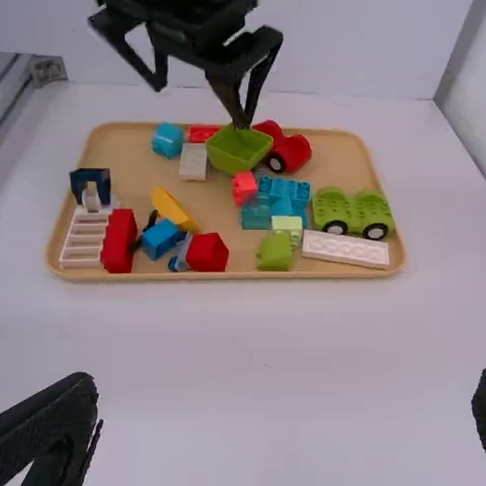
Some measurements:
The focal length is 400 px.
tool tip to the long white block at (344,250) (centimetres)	34.5
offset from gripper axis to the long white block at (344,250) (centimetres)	right by 6.2 and down by 11.9
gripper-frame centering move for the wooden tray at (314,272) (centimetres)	right by 2.8 and down by 13.2
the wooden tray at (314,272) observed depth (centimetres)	41.5
